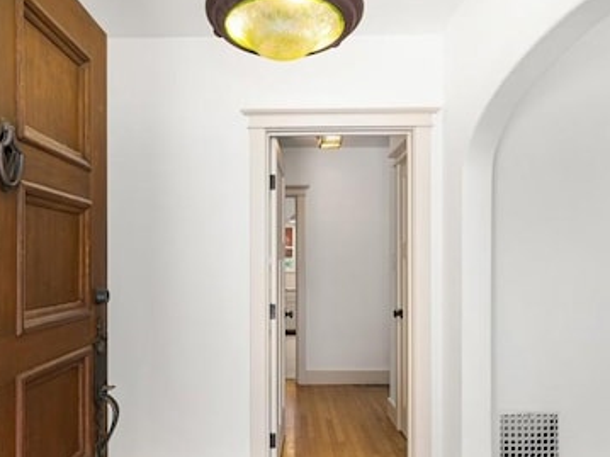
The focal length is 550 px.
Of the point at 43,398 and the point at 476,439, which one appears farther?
the point at 476,439

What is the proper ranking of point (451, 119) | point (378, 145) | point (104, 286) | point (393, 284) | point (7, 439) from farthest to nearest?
point (378, 145), point (393, 284), point (451, 119), point (104, 286), point (7, 439)

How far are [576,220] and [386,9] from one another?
5.18 feet

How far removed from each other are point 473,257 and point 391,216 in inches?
94.7

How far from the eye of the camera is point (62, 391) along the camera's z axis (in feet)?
4.12

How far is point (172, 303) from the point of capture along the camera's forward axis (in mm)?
3058

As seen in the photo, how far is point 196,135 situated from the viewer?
310cm

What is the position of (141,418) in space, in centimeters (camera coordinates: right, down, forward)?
(-92, 107, 302)

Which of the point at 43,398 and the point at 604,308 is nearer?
the point at 43,398

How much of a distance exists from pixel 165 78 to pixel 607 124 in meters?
2.48

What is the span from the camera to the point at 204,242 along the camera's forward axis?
10.1 ft

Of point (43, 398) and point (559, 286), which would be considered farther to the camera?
point (559, 286)

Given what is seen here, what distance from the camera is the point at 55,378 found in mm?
1219

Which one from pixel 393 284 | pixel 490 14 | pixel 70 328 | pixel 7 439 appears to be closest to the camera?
pixel 7 439

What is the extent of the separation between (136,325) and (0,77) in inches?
88.3

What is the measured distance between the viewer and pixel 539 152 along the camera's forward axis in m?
3.19

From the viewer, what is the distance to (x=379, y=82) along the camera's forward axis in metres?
3.14

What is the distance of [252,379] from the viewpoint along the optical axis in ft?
10.0

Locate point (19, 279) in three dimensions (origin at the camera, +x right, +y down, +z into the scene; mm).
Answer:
(-556, 100, 1055)

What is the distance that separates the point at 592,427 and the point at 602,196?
1.30 m

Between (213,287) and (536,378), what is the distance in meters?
1.89

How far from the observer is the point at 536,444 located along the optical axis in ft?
10.2

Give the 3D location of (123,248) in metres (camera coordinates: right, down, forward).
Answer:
(-1.02, 0.12, 3.07)
